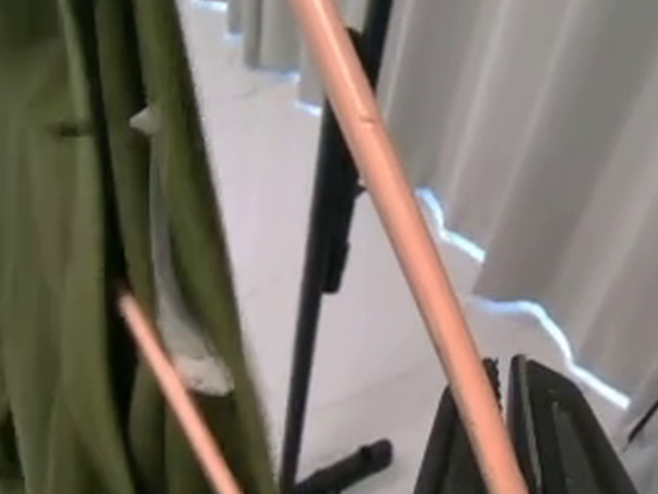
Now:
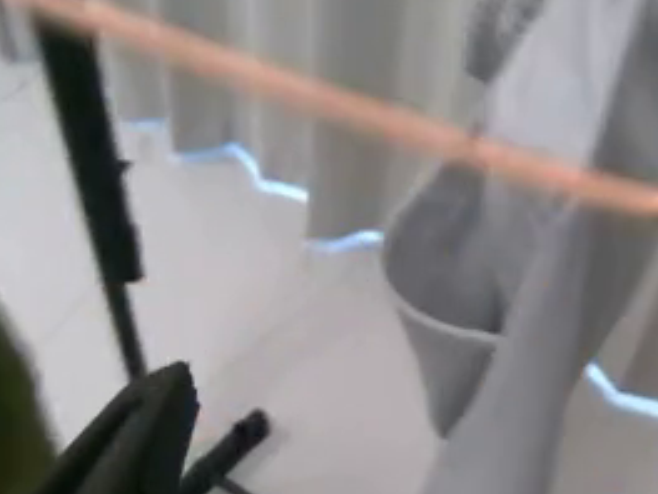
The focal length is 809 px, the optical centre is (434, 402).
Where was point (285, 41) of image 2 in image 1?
[508, 111]
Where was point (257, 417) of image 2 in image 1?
[383, 447]
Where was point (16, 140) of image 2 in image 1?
[236, 137]
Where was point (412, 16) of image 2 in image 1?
[637, 119]
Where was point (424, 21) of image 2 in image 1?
[647, 126]
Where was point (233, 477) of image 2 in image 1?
out of view
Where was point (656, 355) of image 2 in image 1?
out of view
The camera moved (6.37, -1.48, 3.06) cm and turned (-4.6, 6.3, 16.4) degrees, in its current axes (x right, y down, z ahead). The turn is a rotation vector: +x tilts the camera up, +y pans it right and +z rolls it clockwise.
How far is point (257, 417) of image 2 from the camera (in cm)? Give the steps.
In image 1: (383, 447)
Lens distortion: small
Corrected for the turn = (383, 447) rotated by (4.6, -6.3, -16.4) degrees = (300, 408)
Shift in x = 300 − 257 = 43 px
Pixels from centre = 300 − 434 = -134 px
Depth = (focal length × move right − pixels from centre × move ahead) / shift = (809 × 6.37 − (-134) × 3.06) / 43 = (5153.33 − (-410.04)) / 43 = 5563.37 / 43 = 129.4 cm
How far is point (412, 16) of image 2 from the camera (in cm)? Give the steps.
In image 1: (637, 119)
Lens distortion: small
Corrected for the turn = (637, 119) rotated by (4.6, -6.3, -16.4) degrees = (453, 15)
Shift in x = 453 − 412 = 41 px
Pixels from centre = 453 − 434 = 19 px
Depth = (focal length × move right − pixels from centre × move ahead) / shift = (809 × 6.37 − 19 × 3.06) / 41 = (5153.33 − 58.14) / 41 = 5095.19 / 41 = 124.3 cm
